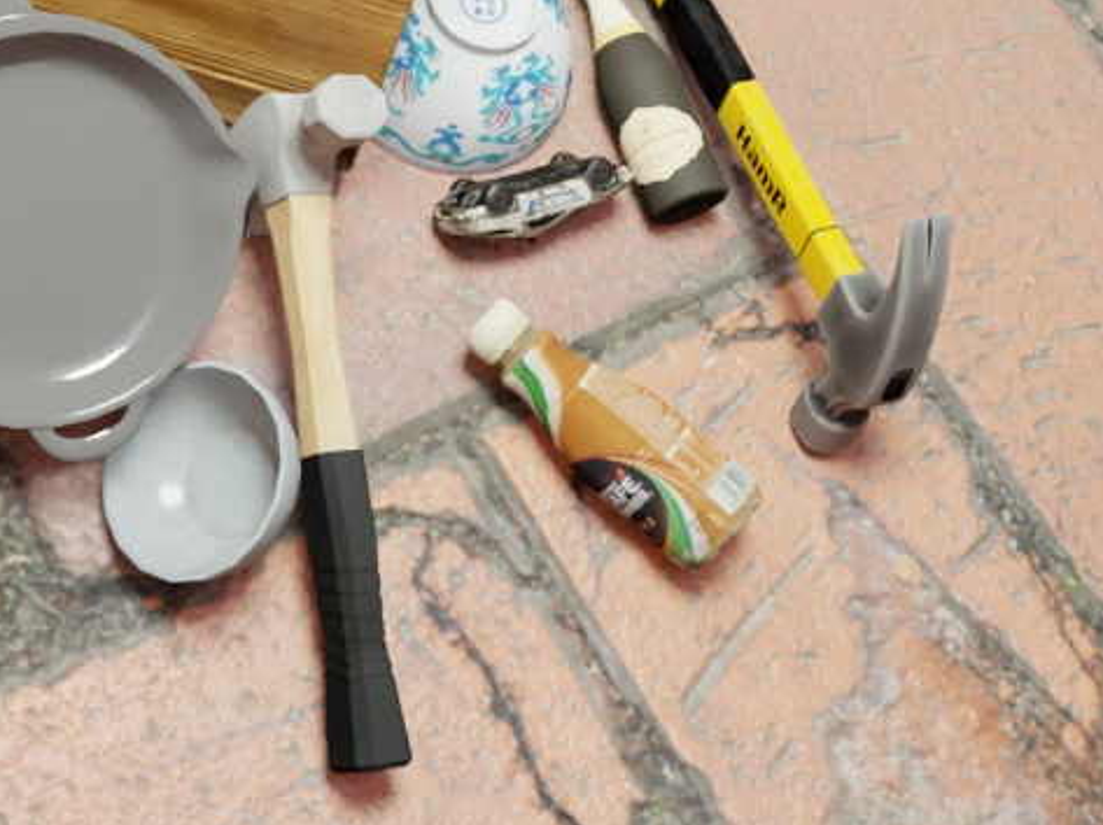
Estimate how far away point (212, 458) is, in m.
1.015
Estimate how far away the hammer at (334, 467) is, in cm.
104.3
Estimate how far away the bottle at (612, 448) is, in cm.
110.0
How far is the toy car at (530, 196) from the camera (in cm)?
116.0
